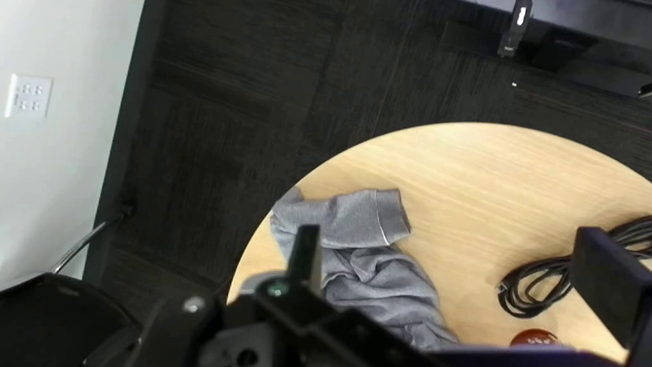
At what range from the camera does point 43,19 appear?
1.283 m

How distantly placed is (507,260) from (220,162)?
117.5cm

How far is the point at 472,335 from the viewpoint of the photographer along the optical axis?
2.606ft

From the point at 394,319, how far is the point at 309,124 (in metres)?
0.933

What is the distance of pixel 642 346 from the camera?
8.4cm

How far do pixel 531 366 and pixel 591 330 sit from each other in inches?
30.99

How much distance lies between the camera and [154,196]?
179.8 centimetres

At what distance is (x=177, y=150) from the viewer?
1.744 meters

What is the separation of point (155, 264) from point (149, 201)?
0.244m

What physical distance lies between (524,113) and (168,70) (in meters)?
1.215

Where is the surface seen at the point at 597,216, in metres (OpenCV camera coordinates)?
(0.430, 0.053, 0.718)

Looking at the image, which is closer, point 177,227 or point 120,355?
point 120,355

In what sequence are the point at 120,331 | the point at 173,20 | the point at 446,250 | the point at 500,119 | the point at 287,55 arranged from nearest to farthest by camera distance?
the point at 446,250
the point at 120,331
the point at 500,119
the point at 287,55
the point at 173,20

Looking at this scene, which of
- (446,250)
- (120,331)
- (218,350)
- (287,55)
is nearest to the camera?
(218,350)

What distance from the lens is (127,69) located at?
66.41 inches

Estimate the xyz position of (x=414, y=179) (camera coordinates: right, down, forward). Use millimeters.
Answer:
(152, -7, 793)

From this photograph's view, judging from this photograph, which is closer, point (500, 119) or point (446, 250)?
point (446, 250)

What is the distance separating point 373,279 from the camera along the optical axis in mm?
776

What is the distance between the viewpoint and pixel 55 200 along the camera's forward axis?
156.4 cm

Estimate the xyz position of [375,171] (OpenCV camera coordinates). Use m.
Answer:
(0.087, -0.021, 0.810)

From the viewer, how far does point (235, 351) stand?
0.372 feet

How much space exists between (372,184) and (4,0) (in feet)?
3.266

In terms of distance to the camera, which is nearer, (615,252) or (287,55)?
(615,252)
